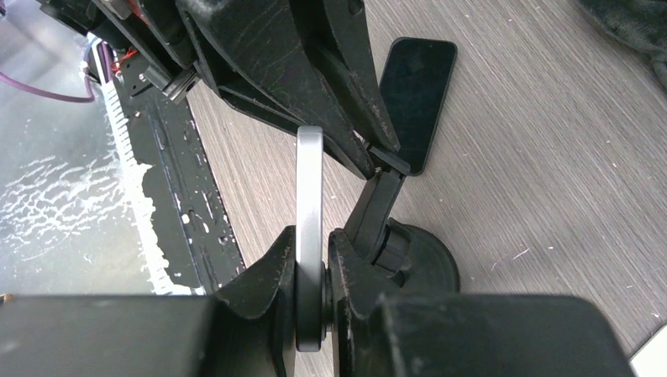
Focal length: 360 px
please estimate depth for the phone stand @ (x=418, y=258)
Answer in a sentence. The range from the camera to the phone stand @ (x=418, y=258) is 354 millimetres.
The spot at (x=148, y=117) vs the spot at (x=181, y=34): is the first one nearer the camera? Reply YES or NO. NO
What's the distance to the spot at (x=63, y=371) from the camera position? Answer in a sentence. From the viewpoint of this photo, the spot at (x=63, y=371) is 29 millimetres away.
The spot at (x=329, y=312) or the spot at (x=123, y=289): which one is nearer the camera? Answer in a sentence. Of the spot at (x=329, y=312) and the spot at (x=123, y=289), nearest the camera position is the spot at (x=329, y=312).
